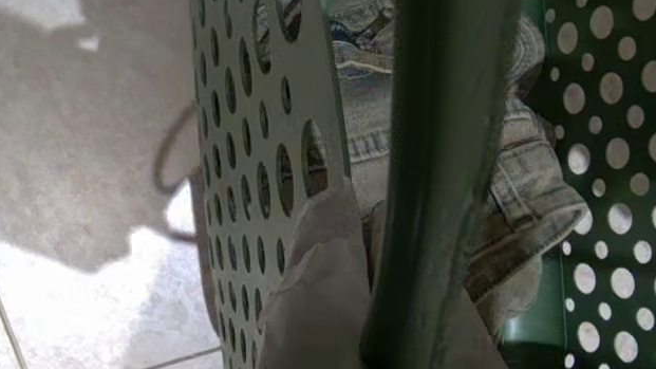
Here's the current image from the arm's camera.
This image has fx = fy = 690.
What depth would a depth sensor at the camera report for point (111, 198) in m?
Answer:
About 0.488 m.
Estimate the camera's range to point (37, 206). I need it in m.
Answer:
About 0.476 m.
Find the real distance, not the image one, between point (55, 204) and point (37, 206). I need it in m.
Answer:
About 0.012 m.
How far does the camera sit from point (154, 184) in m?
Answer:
About 0.494 m.
